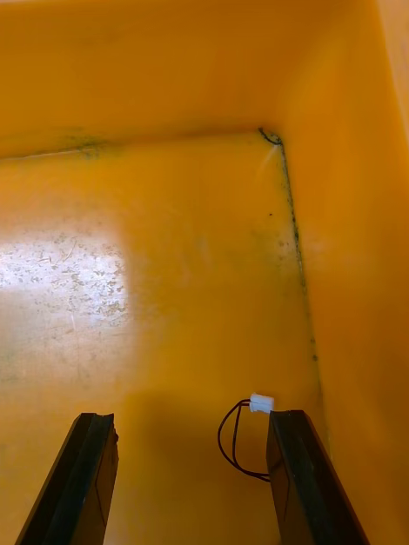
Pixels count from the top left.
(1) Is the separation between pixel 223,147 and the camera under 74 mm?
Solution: No
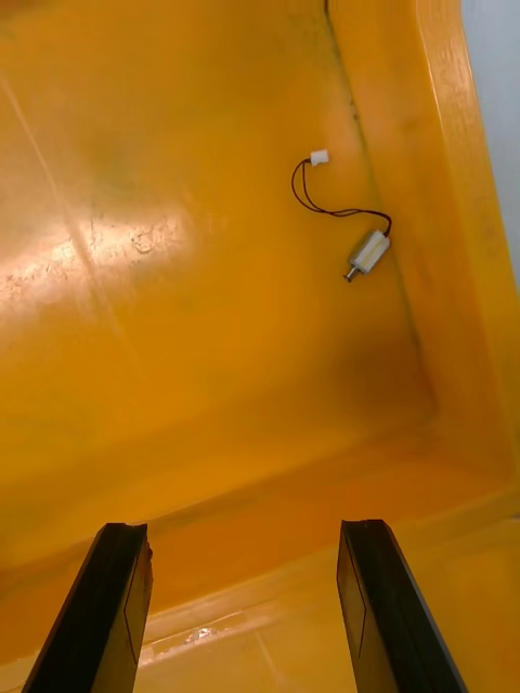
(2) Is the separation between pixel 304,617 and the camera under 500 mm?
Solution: Yes
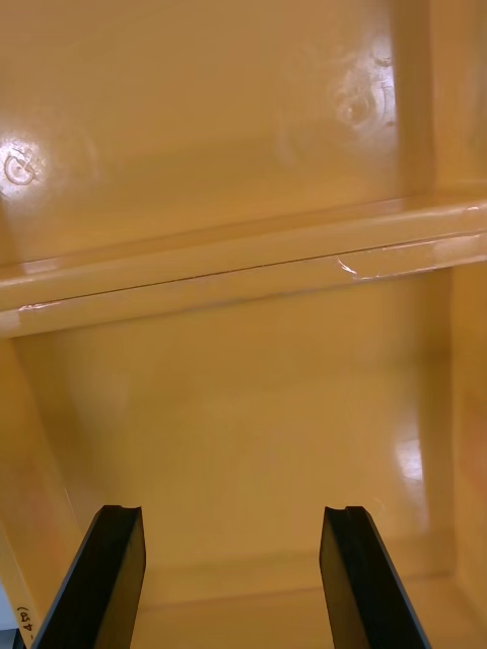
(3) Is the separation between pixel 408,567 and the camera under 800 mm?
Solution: Yes
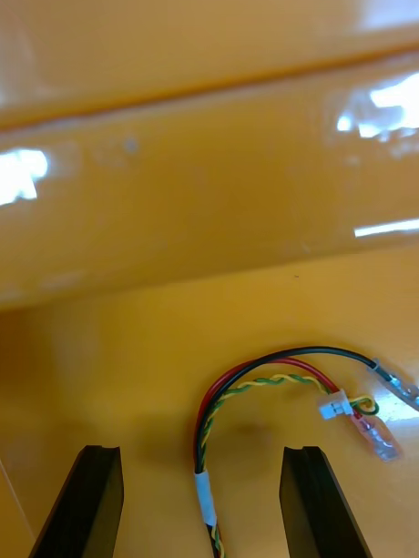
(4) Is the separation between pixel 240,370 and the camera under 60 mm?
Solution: No
